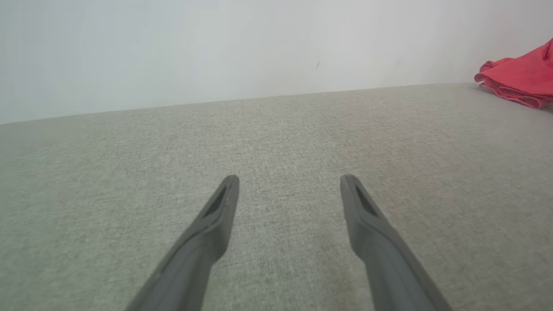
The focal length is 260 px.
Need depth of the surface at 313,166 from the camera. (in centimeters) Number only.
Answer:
17.7
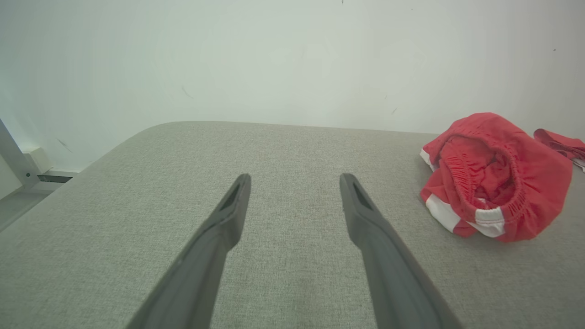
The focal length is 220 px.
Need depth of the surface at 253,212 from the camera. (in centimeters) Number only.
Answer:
24.4
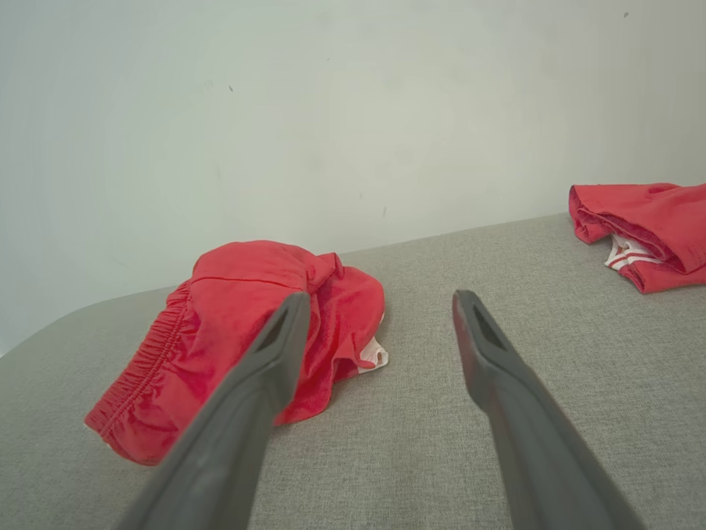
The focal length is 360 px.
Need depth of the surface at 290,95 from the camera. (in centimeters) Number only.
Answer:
58.4
